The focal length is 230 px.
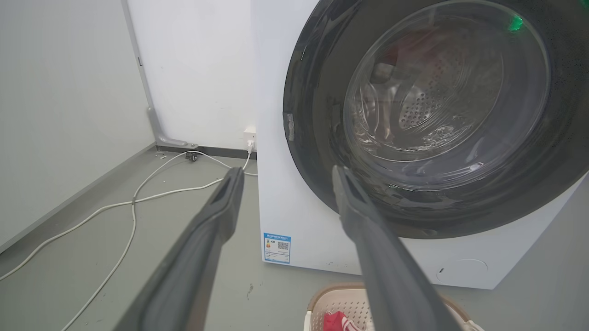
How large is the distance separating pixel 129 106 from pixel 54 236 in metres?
0.551

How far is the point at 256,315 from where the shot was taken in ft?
1.774

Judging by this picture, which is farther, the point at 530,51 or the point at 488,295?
the point at 488,295

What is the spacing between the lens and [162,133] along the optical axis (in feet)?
3.851

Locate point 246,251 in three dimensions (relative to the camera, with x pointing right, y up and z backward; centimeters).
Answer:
(-14.8, -29.0, -70.0)

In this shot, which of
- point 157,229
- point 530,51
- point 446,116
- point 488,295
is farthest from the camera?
point 157,229

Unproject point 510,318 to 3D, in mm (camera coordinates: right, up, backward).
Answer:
(526, -391, -511)

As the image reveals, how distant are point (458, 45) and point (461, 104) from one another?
10.5 cm

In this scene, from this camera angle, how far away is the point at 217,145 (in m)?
1.180

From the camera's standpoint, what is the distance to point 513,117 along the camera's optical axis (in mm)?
361

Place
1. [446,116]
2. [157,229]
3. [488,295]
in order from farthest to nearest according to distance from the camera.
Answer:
[157,229], [488,295], [446,116]

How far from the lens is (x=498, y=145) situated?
384mm

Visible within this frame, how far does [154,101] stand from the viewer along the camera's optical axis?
108.1cm

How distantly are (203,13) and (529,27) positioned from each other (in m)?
0.949

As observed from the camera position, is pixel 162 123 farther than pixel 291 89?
Yes

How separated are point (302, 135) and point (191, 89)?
84.6cm

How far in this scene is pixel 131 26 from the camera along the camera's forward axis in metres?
0.885

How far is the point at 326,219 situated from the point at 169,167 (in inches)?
36.03

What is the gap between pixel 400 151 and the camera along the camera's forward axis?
0.449 m

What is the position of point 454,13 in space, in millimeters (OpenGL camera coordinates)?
(224, 203, -303)

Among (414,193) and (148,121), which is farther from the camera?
(148,121)

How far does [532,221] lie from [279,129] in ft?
1.815

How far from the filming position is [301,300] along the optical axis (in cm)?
56.9
